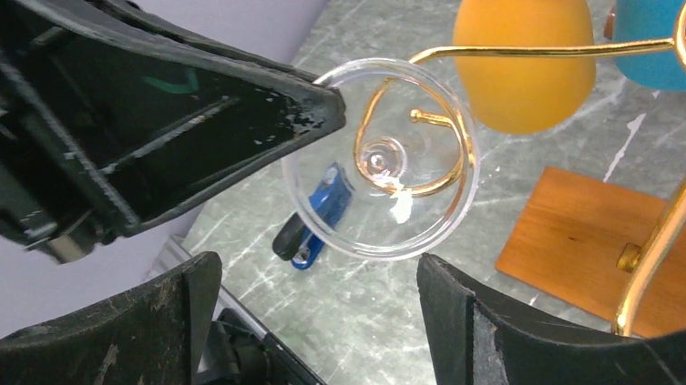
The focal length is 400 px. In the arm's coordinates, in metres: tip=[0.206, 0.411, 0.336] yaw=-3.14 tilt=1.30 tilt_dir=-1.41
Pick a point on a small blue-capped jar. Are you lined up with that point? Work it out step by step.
Small blue-capped jar: pixel (643, 22)
Going straight down, the gripper lands at: (479, 337)
Error right in the picture: about 0.149 m
Error up in the picture: about 0.149 m
Picture right, in the arm's axes = (cos(yaw), sin(yaw)) = (cos(-3.14), sin(-3.14)) = (-1.000, -0.002)
Picture up, in the arm's axes = (-sin(yaw), cos(yaw)) = (0.002, -1.000)
Move = error right * picture right + error up * picture up = 0.149 * (-1.000, -0.002) + 0.149 * (0.002, -1.000) = (-0.149, -0.149) m
Goal = tip + move = (0.206, 0.411) + (-0.149, -0.149) = (0.057, 0.262) m
Length of the move = sqrt((-0.149)^2 + (-0.149)^2) = 0.211 m
Lined up (within 0.02 m)? 0.211 >= 0.02, so no
